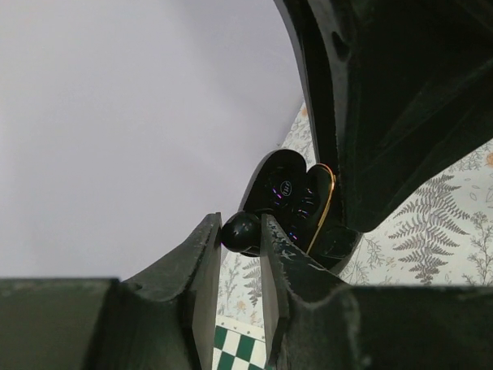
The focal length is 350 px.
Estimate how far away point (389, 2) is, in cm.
8.9
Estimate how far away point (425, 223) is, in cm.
47.0
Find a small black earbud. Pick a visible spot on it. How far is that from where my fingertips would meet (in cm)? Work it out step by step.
Where the fingertips would meet: pixel (240, 222), depth ~ 14.9 cm
Small black earbud: pixel (240, 233), depth ~ 14.3 cm
Ahead = object depth - fingertip depth = 14.3 - 14.9 = -0.6 cm
Right of the fingertips ~ 0.0 cm
Down from the fingertips ~ 0.4 cm
Distance = sqrt(ahead**2 + right**2 + down**2) = sqrt((-0.6)**2 + 0.0**2 + 0.4**2) = 0.7 cm
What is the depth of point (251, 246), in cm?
14.4
